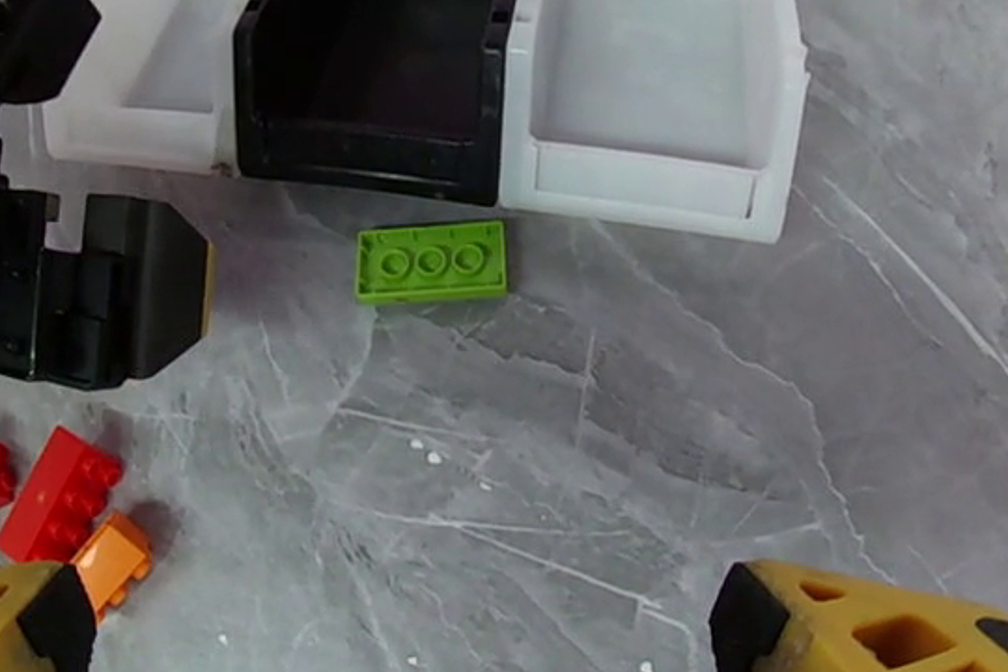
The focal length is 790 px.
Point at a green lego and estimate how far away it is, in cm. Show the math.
Position in the image: (424, 264)
Edges: (357, 269), (504, 258)
Size in the image = √((504 − 357)² + (269 − 258)²) = 147 px
Real size ≈ 6.4 cm
Depth = focal length × real size / size in the image = 790 × 6.4 / 147 = 34.4 cm
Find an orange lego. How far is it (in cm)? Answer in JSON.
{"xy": [112, 559], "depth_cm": 27.3}
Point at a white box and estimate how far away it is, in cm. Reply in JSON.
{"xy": [652, 55], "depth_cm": 38.1}
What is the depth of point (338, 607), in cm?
28.0
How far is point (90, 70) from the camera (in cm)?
40.3
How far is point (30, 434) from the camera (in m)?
0.34
